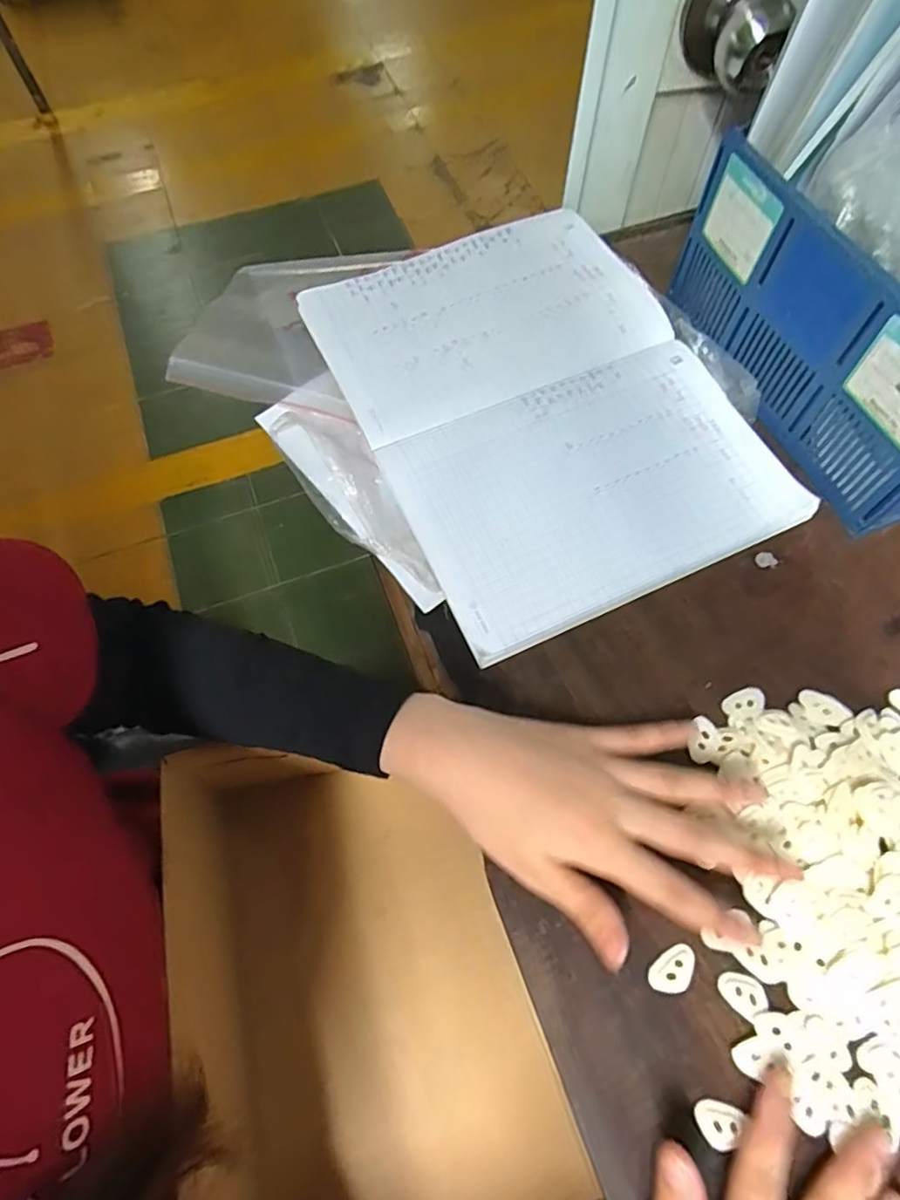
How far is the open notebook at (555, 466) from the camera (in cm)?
43.9
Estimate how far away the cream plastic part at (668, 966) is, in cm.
29.9
